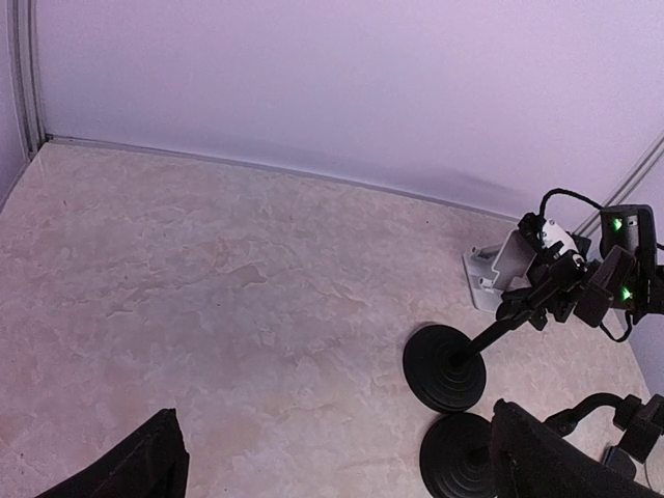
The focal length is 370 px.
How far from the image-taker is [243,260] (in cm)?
41.3

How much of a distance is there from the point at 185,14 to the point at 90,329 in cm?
37.9

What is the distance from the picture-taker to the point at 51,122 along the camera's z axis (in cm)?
42.9

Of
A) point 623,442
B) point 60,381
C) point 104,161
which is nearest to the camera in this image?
point 623,442

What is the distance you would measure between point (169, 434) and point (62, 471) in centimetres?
25.1

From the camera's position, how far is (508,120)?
550mm

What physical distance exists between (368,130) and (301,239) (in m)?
0.209

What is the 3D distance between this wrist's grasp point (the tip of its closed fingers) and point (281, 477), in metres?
0.238

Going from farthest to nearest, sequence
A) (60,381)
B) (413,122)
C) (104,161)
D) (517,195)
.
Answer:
(517,195)
(413,122)
(104,161)
(60,381)

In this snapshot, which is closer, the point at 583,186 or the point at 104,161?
the point at 104,161

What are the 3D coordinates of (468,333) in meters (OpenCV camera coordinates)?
(0.180, 0.112, 0.458)

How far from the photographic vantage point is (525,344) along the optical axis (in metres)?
0.480

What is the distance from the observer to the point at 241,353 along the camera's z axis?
34.1 centimetres

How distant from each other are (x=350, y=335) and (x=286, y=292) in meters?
0.085

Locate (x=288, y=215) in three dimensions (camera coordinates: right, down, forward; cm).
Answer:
(-5.9, -4.6, 48.6)

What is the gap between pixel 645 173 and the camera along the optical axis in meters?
0.646

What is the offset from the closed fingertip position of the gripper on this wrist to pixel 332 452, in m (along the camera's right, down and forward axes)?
(-0.002, 0.138, 0.210)

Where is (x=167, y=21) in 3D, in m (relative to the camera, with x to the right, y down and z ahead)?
(-0.208, -0.287, 0.367)

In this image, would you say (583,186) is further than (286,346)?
Yes

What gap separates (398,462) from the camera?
31.7 centimetres

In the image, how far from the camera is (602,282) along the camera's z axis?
222mm

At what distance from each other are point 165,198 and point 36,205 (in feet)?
0.573

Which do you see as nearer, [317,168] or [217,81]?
[217,81]

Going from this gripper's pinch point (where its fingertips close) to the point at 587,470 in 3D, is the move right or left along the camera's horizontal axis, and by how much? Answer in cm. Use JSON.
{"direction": "right", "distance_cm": 5.1}

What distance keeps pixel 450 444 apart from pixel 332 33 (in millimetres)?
504

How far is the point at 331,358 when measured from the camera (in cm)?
37.1

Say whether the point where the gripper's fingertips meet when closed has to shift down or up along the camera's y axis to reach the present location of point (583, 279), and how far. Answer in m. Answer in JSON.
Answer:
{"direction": "up", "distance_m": 0.026}
